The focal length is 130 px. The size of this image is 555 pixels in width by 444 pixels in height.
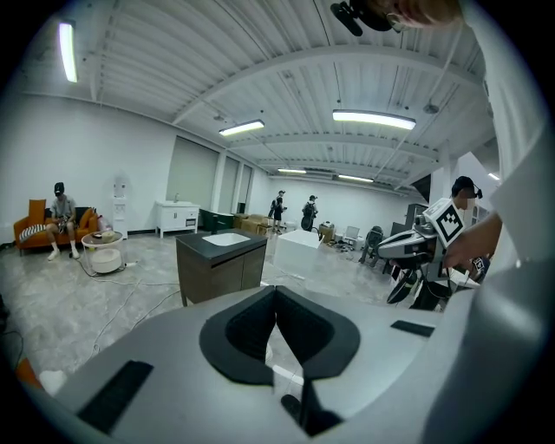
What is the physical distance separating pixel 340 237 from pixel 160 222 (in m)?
5.778

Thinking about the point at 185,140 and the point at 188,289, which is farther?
the point at 185,140

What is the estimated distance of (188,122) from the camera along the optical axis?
2492 mm

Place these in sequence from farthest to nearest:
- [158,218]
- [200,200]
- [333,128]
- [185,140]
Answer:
1. [200,200]
2. [185,140]
3. [158,218]
4. [333,128]

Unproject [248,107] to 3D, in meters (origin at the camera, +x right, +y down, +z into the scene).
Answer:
(-0.510, -2.225, 2.016)

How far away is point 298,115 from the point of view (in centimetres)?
209.4

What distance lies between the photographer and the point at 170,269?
5.117 feet

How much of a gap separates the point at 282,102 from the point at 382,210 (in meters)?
5.360

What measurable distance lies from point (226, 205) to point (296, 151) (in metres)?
3.156

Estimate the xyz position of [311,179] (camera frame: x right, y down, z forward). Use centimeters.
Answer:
(154.4, -187.4, 525.7)

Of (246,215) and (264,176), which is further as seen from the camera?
(264,176)

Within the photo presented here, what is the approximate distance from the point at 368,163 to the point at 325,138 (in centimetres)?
198.9

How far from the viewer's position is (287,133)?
111.62 inches

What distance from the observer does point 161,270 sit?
145.1 centimetres

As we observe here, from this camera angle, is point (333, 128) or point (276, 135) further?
point (276, 135)

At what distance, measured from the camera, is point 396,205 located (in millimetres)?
4269

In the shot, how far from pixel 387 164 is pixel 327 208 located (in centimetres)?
292.1

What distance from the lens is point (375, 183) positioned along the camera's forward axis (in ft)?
14.967

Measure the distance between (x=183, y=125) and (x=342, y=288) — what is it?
496.4cm

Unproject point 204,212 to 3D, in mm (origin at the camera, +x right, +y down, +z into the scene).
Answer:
(-2030, -329, 3494)

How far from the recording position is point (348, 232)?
4472 millimetres

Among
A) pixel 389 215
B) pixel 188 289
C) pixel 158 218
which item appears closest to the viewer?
pixel 188 289

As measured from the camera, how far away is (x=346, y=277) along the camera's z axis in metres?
2.335
